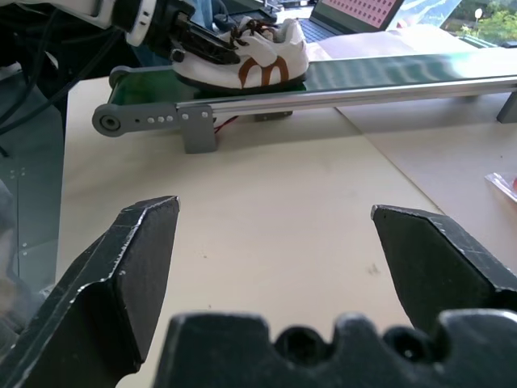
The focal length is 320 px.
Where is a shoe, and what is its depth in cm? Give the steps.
Position in the image: (273, 65)
Opposite edges: (240, 24), (240, 93)
Size in pixels = 93 - 24 = 69 px
True size ≈ 6.9 cm
Distance from the camera = focal length × true size / size in pixels = 320 × 6.9 / 69 = 32.0 cm
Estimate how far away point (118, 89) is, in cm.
37.5
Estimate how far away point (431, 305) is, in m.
0.07
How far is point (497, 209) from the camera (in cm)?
33.0
